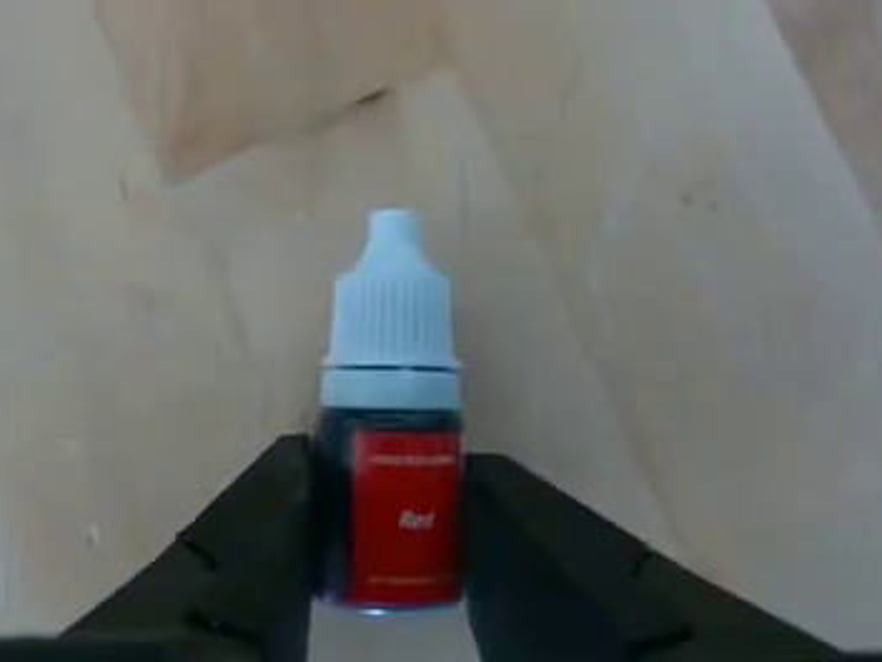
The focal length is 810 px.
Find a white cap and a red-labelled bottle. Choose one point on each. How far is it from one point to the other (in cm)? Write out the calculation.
White cap: pixel (392, 359), depth: about 9.6 cm
Red-labelled bottle: pixel (384, 495), depth: about 9.2 cm
Gap across the image: about 1.5 cm
Depth gap = 9.6 - 9.2 = 0.4 cm
Total distance = sqrt(gap across the image^2 + depth gap^2) = sqrt(1.5^2 + 0.4^2) = 1.6 cm
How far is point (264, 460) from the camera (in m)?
0.098
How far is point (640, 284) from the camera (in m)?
0.110
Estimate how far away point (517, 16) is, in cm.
11.2
